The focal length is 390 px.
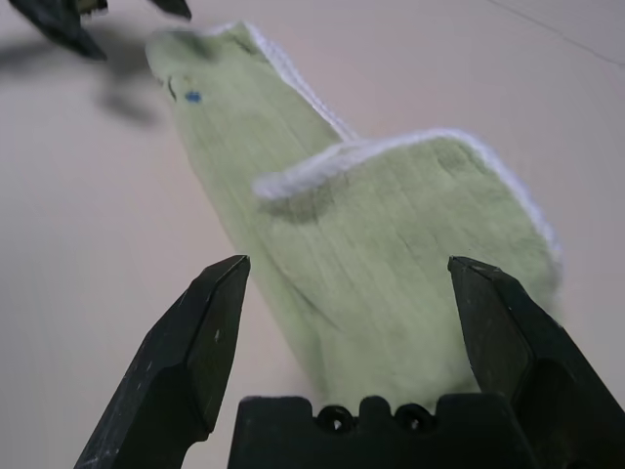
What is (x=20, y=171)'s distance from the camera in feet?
0.854

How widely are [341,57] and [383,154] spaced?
0.596ft

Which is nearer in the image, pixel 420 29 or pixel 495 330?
pixel 495 330

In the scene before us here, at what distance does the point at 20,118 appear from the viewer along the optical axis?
0.292 metres

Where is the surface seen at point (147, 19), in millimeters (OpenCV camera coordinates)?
(-162, -220, 385)

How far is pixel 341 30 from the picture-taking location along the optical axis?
1.231 ft

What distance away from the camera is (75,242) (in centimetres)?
22.6

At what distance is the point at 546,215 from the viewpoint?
243 mm

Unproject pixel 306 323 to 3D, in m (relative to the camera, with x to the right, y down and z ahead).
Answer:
(-0.001, 0.045, 0.195)

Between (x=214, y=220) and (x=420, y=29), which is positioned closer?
(x=214, y=220)

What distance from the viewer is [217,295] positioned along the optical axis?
96 millimetres

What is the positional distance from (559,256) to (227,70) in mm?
282

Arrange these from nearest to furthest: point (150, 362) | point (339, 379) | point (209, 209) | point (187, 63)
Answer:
point (150, 362)
point (339, 379)
point (209, 209)
point (187, 63)

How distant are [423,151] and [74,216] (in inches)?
8.37

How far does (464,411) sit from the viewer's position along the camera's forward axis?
6.1 centimetres

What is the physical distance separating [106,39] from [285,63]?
0.180 m

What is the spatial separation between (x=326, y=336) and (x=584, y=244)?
17.0 centimetres

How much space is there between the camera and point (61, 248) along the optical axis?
0.224 metres

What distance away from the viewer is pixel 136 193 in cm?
24.9

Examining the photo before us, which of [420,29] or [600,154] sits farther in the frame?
[420,29]

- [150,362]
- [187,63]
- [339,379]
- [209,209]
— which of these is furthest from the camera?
[187,63]

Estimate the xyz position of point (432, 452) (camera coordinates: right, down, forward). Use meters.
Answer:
(0.018, 0.032, 0.055)

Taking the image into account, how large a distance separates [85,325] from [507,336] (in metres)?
0.195
